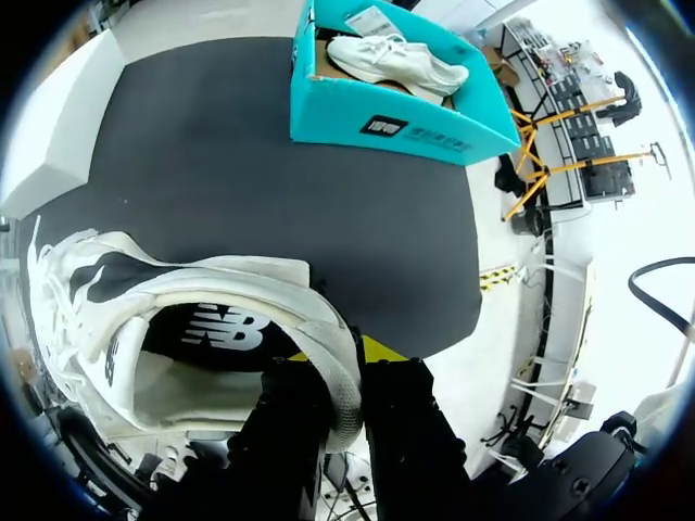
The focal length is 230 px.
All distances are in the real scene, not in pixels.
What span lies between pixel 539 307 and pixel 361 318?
2909 millimetres

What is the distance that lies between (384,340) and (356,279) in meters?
0.125

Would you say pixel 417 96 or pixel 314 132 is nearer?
pixel 314 132

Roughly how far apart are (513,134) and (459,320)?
416 mm

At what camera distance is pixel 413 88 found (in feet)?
1.253

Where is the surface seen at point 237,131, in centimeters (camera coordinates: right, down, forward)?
(-17.4, -19.4, 29.3)

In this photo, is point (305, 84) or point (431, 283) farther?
point (431, 283)

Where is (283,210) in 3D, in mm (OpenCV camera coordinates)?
(-93, -66, 322)

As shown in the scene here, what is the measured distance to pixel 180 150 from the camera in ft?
0.853

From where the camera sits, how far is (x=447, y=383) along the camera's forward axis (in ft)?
4.861

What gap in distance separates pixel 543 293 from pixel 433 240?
2.882 m

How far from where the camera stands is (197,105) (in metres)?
0.263

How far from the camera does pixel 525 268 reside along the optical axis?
1.820 m

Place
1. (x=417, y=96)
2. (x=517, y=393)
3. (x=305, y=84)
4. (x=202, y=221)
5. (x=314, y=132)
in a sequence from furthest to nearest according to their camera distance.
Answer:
(x=517, y=393)
(x=417, y=96)
(x=314, y=132)
(x=202, y=221)
(x=305, y=84)

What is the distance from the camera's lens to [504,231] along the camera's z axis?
1687 millimetres

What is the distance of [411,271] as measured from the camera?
0.400 metres

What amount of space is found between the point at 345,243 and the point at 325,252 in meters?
0.036

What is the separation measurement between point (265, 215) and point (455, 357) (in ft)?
5.668

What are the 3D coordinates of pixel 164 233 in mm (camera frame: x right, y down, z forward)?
(-268, -31, 257)

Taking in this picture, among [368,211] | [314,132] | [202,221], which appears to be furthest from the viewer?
[368,211]

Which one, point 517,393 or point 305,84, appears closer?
point 305,84

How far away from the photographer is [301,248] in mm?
332

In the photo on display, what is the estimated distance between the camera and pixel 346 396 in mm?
76
